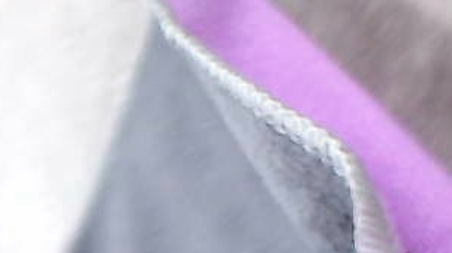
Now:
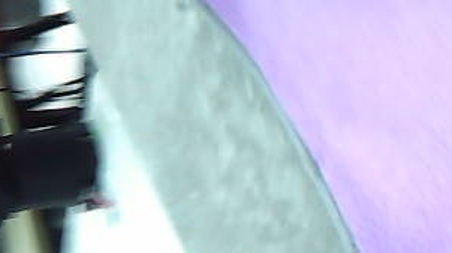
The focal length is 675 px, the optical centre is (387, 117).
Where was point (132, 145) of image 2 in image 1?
out of view
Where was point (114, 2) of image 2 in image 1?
out of view
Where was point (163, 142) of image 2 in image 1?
out of view
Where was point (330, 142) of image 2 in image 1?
out of view
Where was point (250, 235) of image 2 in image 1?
out of view
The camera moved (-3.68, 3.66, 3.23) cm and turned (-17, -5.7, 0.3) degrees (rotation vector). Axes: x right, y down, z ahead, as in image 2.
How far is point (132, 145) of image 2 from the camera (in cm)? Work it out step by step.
Same point in image 1: out of view, so can't triangulate
Depth by eye ~ 46.1 cm
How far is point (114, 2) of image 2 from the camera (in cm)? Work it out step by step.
Same point in image 1: out of view, so can't triangulate
Depth by eye ~ 46.9 cm
